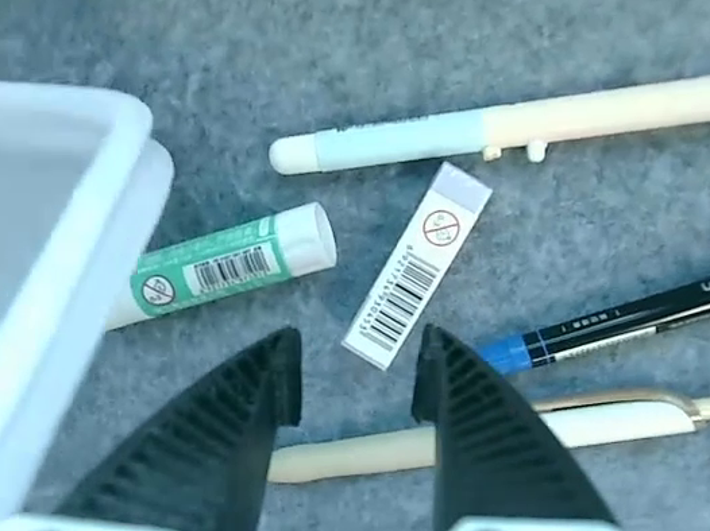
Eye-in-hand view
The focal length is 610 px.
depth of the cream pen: 17 centimeters
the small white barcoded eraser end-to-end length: 6 centimeters
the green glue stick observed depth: 18 centimeters
